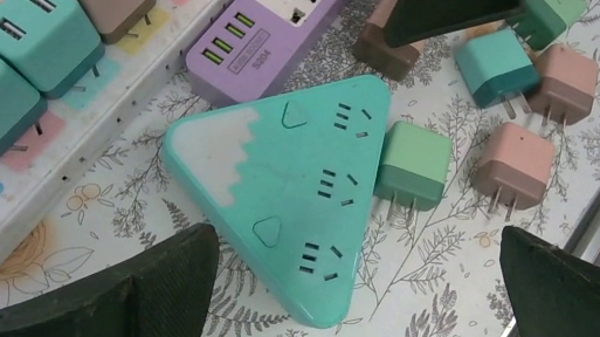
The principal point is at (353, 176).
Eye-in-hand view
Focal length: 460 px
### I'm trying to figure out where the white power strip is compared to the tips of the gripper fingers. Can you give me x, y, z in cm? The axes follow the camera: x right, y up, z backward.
(-16.7, 1.5, -7.8)

